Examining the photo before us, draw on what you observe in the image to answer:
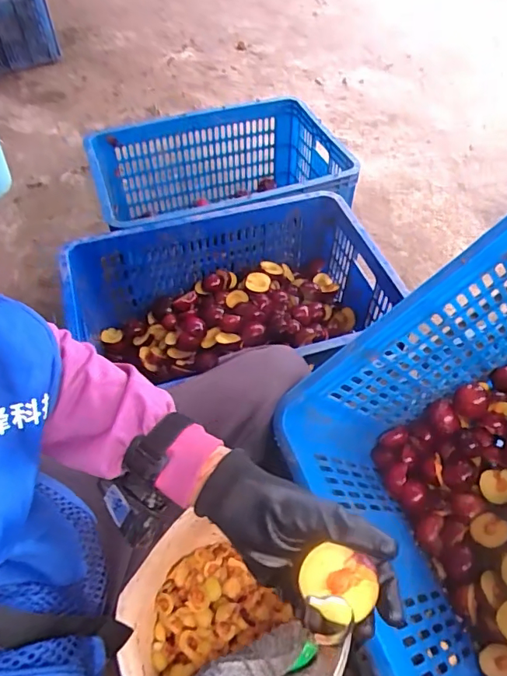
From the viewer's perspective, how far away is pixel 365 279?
35.65 inches

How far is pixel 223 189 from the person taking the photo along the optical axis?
1.349 meters

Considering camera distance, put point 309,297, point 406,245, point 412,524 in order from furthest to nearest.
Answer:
1. point 406,245
2. point 309,297
3. point 412,524

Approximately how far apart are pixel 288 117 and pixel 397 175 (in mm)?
470

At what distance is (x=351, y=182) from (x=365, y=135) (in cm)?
77.8

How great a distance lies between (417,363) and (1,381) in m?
0.474

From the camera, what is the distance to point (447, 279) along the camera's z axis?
509mm

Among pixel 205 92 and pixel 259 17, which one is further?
pixel 259 17

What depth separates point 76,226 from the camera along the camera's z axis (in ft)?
4.662

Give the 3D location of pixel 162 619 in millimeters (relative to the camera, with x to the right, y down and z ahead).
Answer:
(-125, 390, 672)

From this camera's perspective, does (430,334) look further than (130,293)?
No

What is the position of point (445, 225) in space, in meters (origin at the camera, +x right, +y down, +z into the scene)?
(0.548, -0.320, 1.385)

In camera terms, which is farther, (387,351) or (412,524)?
(412,524)

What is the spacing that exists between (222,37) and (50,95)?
873mm

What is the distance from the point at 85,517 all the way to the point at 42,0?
7.187ft

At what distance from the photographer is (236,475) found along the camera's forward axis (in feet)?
1.257

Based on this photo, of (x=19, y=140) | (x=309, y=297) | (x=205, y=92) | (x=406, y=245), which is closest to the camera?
(x=309, y=297)

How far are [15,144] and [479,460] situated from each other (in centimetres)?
169.1

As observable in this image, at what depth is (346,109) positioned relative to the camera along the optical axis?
6.008 feet

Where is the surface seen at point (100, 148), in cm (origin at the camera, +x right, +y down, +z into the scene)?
(-35.4, -43.8, 112.5)

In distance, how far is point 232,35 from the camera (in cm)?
227.0

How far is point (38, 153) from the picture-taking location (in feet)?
5.339

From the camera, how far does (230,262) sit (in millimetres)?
1044
